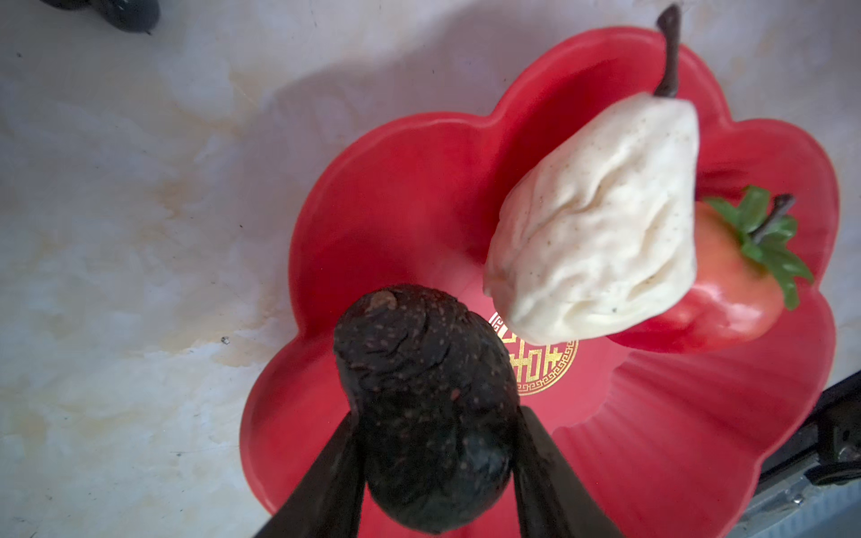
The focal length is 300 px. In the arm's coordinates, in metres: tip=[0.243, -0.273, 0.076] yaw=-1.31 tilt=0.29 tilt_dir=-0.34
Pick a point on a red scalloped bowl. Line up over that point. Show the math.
Red scalloped bowl: at (668, 428)
Spot straight below the gripper: (434, 428)
Gap right in the picture: about 0.146 m
Gap up in the picture: about -0.062 m
Picture right, in the arm's axes = (cos(yaw), sin(yaw)) = (cos(-1.31), sin(-1.31)) = (0.258, -0.966)
Picture up, in the arm's axes = (-sin(yaw), cos(yaw)) = (0.966, 0.258)
Move = gap right * picture right + gap up * picture up = 0.146 * (0.258, -0.966) + (-0.062) * (0.966, 0.258) = (-0.022, -0.157) m
New position = tip + move = (0.243, -0.273) + (-0.022, -0.157) = (0.221, -0.430) m
Distance to move = sqrt((-0.022)^2 + (-0.157)^2) = 0.159 m
Already lined up (within 0.02 m)? 0.159 >= 0.02, so no
